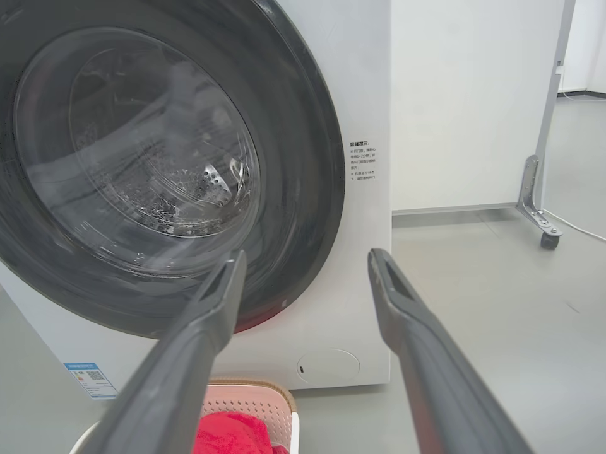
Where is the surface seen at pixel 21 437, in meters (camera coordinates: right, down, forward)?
(-0.585, 0.434, 0.609)

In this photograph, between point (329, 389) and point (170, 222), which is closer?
point (170, 222)

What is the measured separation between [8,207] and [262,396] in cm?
43.2

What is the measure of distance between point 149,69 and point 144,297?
29.0 centimetres

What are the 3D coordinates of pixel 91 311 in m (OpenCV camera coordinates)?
(-0.308, 0.123, 0.454)

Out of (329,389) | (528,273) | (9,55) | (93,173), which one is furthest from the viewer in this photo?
(528,273)

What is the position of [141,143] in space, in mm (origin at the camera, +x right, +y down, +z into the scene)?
(-206, -106, 416)

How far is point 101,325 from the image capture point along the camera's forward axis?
0.47 metres

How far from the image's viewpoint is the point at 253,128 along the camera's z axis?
0.36 m

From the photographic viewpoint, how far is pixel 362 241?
1.382 feet

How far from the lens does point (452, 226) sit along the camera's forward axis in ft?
3.68

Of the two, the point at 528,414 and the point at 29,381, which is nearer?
the point at 528,414

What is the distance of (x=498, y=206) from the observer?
40.60 inches

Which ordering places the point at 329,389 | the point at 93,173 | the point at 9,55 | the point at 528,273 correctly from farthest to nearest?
1. the point at 528,273
2. the point at 329,389
3. the point at 93,173
4. the point at 9,55

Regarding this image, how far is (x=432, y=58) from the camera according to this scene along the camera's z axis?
2.784 feet

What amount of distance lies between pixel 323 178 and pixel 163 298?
0.921 feet

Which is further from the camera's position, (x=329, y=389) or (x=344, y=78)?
(x=329, y=389)

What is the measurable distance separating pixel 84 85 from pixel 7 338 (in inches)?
38.38

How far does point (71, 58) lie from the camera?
342 mm

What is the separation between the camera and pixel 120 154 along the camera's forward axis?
426mm

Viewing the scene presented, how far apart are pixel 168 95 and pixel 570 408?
2.588ft

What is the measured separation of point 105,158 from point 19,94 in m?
0.10

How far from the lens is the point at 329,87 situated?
0.34 metres
